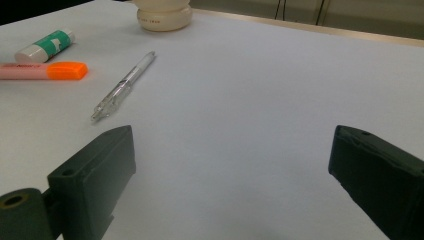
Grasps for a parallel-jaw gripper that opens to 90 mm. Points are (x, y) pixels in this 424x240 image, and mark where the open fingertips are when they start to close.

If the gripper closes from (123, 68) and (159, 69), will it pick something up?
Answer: Yes

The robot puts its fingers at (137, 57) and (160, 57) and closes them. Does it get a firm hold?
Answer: No

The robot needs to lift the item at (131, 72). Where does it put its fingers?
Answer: [[106, 83], [150, 86]]

